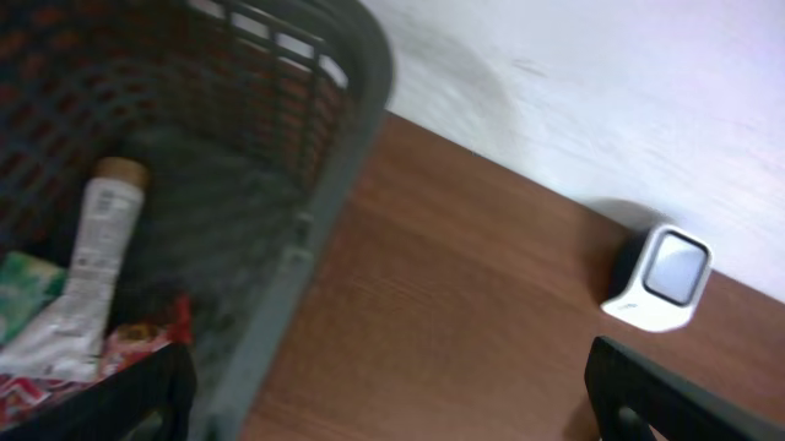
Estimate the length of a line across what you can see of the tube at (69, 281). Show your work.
Actual span ≈ 20.5 cm
Opposite edges: (44, 377), (103, 159)
Apparent span = √((103 − 44)² + (377 − 159)²) = 226 px
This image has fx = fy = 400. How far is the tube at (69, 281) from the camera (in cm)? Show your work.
Depth = focal length × actual span / apparent span = 400 × 20.5 / 226 = 36.3 cm
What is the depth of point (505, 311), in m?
0.515
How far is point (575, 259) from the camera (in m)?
0.563
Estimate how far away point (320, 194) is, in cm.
21.0
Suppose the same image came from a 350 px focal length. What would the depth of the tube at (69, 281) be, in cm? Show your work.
Depth = focal length × actual span / apparent span = 350 × 20.5 / 226 = 31.7 cm
